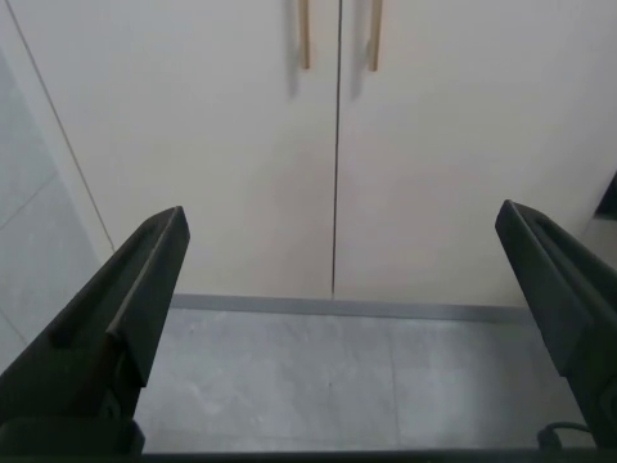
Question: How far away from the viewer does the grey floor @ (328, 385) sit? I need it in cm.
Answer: 80.2 cm.

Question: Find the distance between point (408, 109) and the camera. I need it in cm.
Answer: 56.1 cm.

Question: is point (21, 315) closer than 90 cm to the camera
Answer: Yes.

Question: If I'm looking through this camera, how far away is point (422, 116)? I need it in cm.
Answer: 56.6 cm.

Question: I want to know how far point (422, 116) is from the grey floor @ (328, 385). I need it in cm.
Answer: 52.7 cm.

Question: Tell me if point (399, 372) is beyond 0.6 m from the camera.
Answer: Yes.

